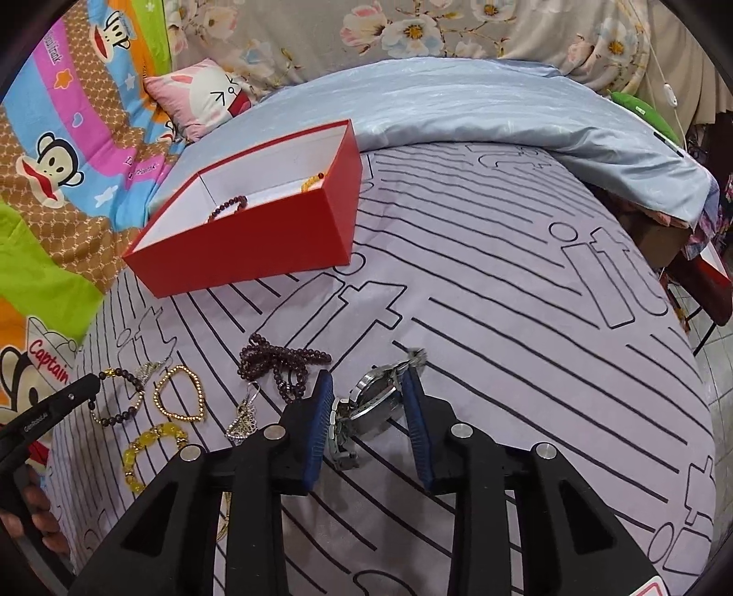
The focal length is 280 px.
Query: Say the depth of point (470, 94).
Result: 41.0 centimetres
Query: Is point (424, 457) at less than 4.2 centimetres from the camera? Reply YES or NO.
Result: NO
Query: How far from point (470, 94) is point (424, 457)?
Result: 59.7 centimetres
